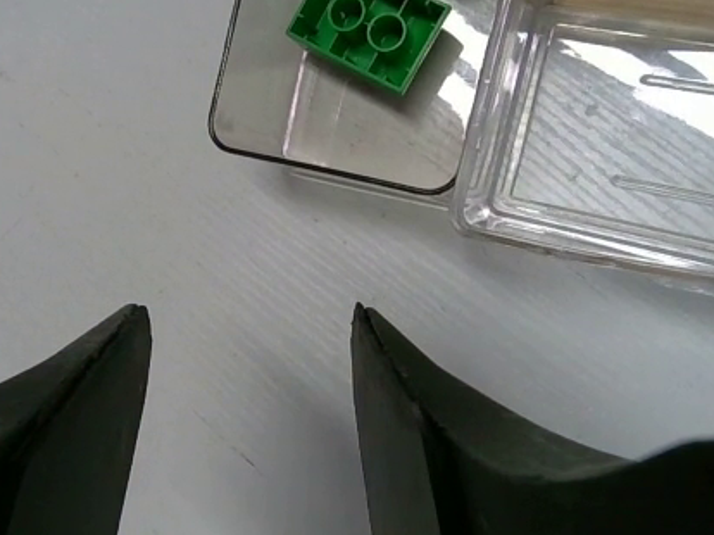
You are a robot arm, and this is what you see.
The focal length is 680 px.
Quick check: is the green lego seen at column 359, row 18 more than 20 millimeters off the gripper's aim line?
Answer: Yes
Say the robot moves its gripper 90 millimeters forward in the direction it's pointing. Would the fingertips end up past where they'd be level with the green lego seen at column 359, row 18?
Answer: No
